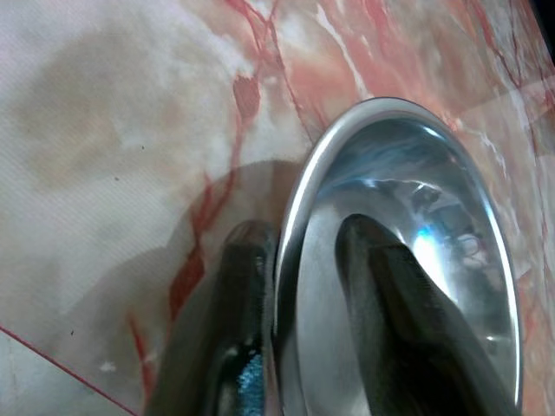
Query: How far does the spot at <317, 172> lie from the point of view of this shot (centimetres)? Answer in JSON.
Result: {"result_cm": 10.3}
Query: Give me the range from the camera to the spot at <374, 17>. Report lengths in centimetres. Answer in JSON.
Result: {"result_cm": 25.2}
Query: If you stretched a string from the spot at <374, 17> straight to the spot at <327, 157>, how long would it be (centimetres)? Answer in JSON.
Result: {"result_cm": 19.8}
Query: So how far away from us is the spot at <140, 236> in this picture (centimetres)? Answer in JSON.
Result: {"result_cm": 11.7}
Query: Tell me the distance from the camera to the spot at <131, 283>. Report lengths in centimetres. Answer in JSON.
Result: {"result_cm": 11.2}
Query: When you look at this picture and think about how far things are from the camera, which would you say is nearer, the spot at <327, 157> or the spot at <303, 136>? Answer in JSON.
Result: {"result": "spot at <327, 157>"}
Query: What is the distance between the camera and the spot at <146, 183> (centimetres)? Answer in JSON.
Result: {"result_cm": 12.2}
